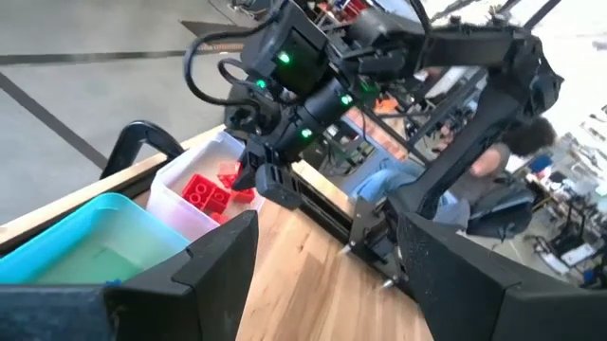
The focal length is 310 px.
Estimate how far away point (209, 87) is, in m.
2.743
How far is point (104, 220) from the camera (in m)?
0.310
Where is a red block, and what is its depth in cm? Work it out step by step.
Location: (196, 192)
Opposite edges: (188, 183), (209, 198)
Span in the image = sqrt((209 - 188)**2 + (198 - 183)**2) = 26 px
Real span ~ 3.5 cm
Depth = focal length * real span / span in the image = 310 * 3.5 / 26 = 41.7 cm
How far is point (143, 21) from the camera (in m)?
2.912
